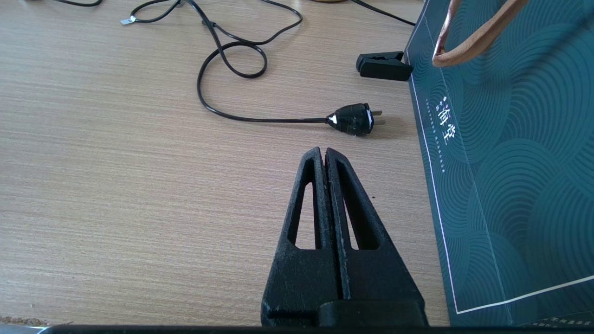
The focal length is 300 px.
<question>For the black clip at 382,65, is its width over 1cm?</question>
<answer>yes</answer>
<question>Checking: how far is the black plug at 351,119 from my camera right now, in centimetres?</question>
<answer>24.0cm</answer>
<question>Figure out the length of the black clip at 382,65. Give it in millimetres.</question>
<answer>51mm</answer>
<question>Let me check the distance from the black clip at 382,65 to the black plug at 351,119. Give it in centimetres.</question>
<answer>7.5cm</answer>
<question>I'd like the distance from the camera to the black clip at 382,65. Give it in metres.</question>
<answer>0.275m</answer>
